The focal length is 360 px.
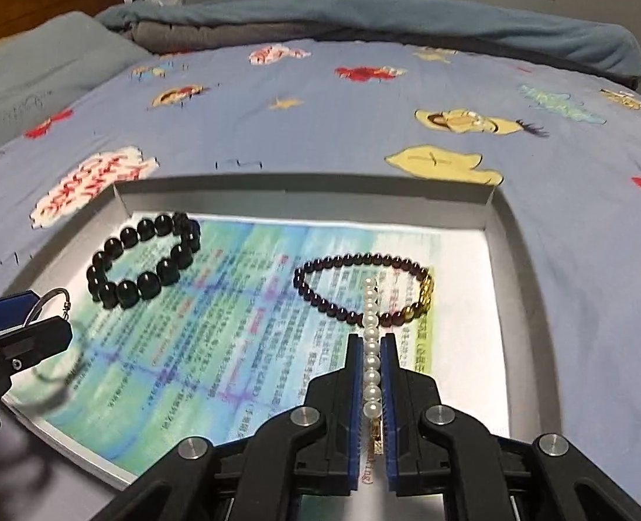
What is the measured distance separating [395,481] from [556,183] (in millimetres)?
300

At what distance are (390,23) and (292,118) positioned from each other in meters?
0.683

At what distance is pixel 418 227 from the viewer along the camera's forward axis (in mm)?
220

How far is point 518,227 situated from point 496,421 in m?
0.094

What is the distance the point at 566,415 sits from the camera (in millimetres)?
116

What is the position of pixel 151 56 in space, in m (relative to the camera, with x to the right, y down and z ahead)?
(-0.579, -0.658, 0.954)

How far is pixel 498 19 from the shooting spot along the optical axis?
2.456 ft

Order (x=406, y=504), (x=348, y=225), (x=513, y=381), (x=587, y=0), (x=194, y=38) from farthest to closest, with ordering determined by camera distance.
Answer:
(x=587, y=0) > (x=194, y=38) > (x=348, y=225) > (x=513, y=381) > (x=406, y=504)

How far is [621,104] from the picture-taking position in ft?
1.605

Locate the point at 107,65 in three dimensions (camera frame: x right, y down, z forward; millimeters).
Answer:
(-646, -556, 807)

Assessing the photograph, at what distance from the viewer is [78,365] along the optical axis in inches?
6.57

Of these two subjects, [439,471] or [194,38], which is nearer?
[439,471]

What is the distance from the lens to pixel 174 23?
0.937 metres

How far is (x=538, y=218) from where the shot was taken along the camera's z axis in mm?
223

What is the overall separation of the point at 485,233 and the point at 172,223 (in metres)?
0.214

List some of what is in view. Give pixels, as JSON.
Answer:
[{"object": "dark garnet bracelet", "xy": [325, 308]}, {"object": "pearl strand", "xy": [371, 344]}]

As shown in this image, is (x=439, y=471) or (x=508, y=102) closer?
(x=439, y=471)

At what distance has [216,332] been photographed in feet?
0.591
